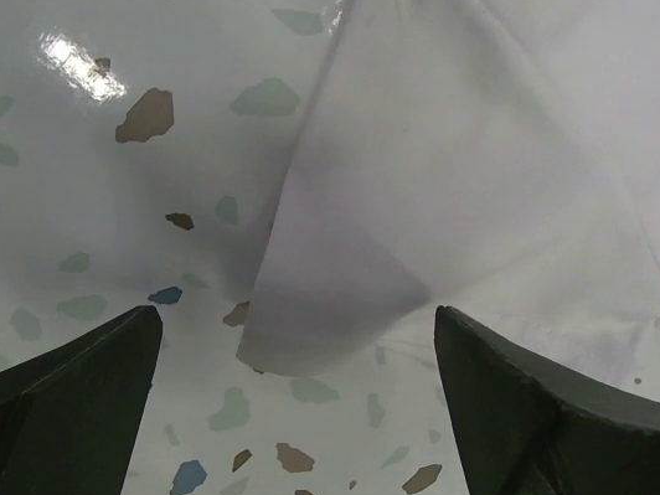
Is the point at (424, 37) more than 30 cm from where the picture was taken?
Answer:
no
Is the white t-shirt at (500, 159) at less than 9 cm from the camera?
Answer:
no
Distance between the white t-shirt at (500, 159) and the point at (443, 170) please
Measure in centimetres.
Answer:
About 2.1 cm apart.
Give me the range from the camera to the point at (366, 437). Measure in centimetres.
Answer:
That's 20.4 cm.
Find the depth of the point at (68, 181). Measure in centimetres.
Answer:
About 14.4 cm from the camera.
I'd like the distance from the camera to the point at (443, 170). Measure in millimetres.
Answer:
Its depth is about 164 mm.
